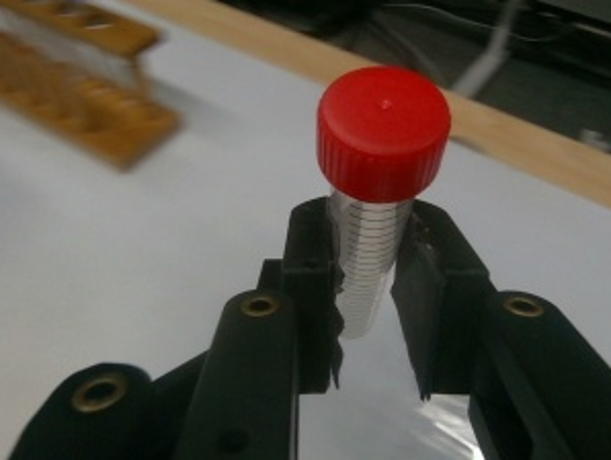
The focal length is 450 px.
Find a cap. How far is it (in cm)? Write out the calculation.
Location: (384, 107)
Endpoints: (384, 68), (384, 202)
Size in pixels = 202 - 68 = 134 px
True size ≈ 1.9 cm
Distance = focal length · true size / size in pixels = 450 · 1.9 / 134 = 6.4 cm
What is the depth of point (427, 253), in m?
0.082
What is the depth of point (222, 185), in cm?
33.1
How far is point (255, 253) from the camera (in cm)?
29.4
